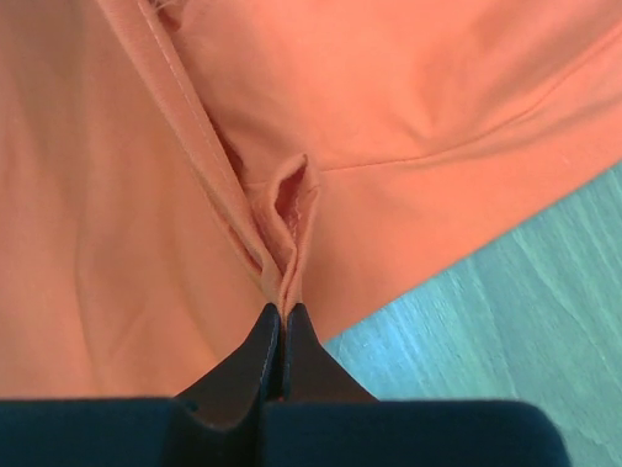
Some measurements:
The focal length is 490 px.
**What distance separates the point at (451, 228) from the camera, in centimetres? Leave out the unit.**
22.8

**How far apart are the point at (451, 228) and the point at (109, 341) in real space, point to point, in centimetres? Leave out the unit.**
16.8

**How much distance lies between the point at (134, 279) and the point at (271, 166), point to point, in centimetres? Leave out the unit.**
8.1

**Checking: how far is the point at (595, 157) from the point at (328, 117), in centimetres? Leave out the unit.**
12.6

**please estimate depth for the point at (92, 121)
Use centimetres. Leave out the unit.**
21.4

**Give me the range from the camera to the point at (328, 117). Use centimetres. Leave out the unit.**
21.9

